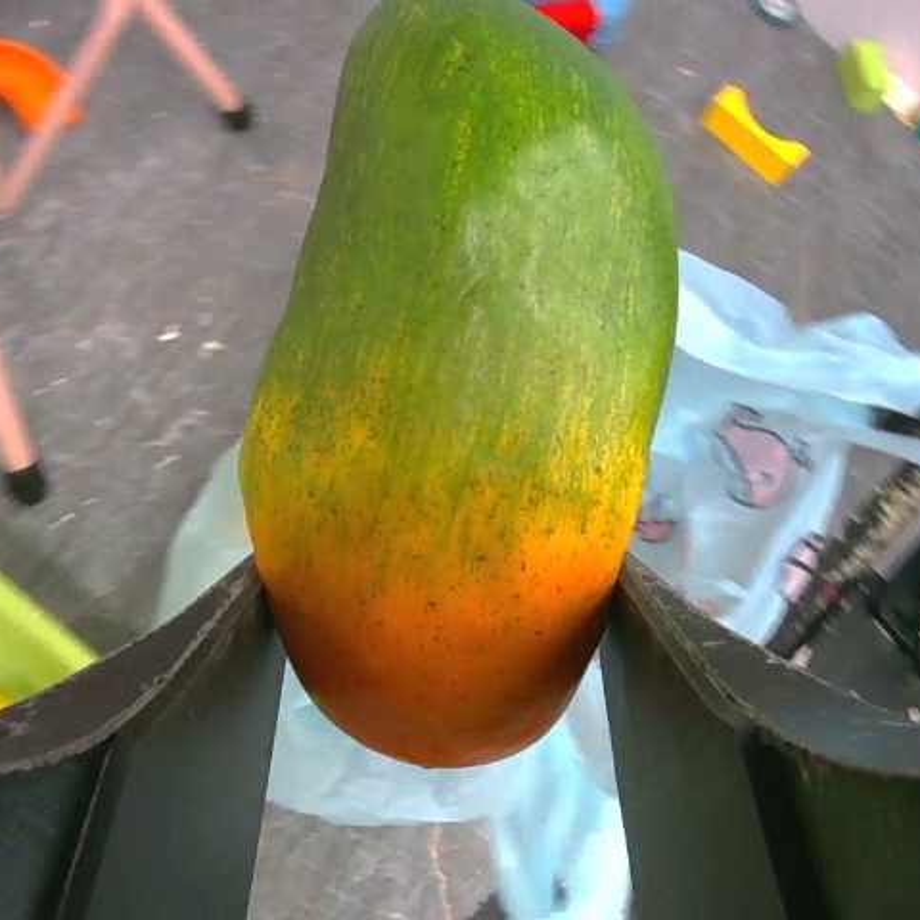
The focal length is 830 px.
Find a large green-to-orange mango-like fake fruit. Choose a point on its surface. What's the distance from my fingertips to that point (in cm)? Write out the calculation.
Where the fingertips would meet: at (444, 565), depth ≈ 14.9 cm
Large green-to-orange mango-like fake fruit: at (445, 451), depth ≈ 10.9 cm
Forward = object depth - fingertip depth = 10.9 - 14.9 = -4.0 cm
Right of the fingertips ≈ 0.1 cm
Down from the fingertips ≈ -2.0 cm
Total distance = √(forward² + right² + down²) = √((-4.0)² + 0.1² + (-2.0)²) = 4.5 cm
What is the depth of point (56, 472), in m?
0.44
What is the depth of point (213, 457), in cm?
46.3
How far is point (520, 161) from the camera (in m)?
0.11
